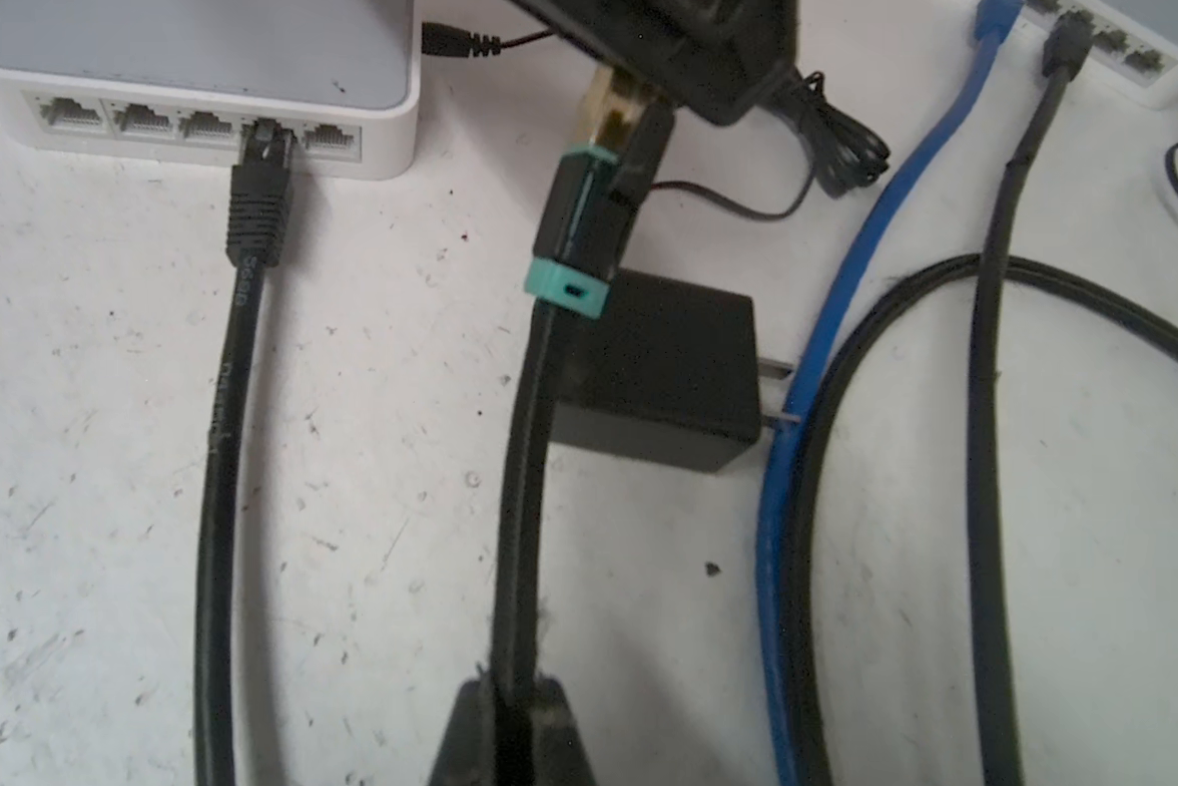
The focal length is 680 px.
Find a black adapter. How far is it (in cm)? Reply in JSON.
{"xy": [658, 396], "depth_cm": 14.2}
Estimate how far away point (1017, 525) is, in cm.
17.4
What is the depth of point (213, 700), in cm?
11.8
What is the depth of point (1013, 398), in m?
0.19
